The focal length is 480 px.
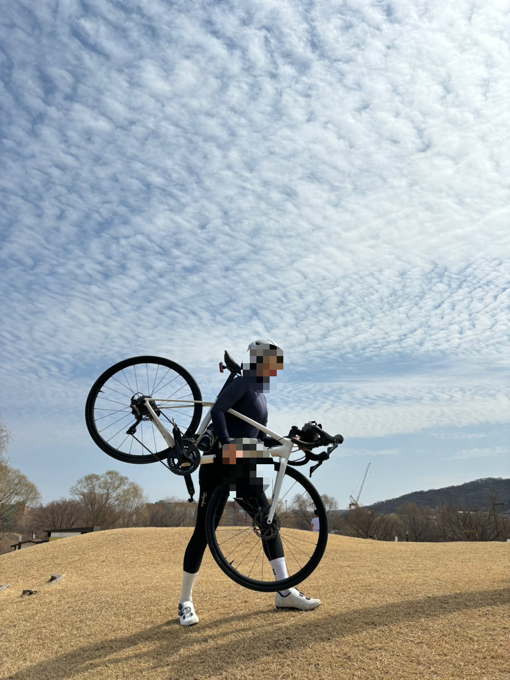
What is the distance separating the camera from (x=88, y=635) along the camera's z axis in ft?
18.0

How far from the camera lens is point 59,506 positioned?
6425 centimetres

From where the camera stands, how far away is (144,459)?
17.7 ft

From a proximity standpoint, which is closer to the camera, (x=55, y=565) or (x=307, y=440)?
(x=307, y=440)

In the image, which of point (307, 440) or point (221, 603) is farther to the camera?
point (221, 603)

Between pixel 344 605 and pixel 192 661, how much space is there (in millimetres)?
2143

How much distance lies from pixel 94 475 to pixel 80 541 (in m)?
45.8

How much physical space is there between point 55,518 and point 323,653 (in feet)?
223

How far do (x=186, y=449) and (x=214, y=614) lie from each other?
7.83 feet

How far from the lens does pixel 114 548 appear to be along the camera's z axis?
16.4 meters

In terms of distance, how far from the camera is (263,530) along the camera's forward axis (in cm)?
522

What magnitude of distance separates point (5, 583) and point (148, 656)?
389 inches

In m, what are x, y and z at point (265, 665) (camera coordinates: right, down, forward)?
(0.09, 2.86, 4.24)

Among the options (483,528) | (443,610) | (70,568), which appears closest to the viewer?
(443,610)

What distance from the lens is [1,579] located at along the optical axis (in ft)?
45.7

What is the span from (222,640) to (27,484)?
51.7m

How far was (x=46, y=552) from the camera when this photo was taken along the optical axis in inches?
669

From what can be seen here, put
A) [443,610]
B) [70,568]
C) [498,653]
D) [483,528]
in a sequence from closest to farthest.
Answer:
[498,653], [443,610], [70,568], [483,528]

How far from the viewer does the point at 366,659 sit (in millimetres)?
4188

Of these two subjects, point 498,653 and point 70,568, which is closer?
point 498,653

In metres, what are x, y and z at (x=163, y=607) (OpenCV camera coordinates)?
(-1.19, 3.47, 6.27)

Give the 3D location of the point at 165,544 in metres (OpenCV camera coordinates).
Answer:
(-3.11, 7.10, 16.73)

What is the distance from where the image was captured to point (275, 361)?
5230 millimetres
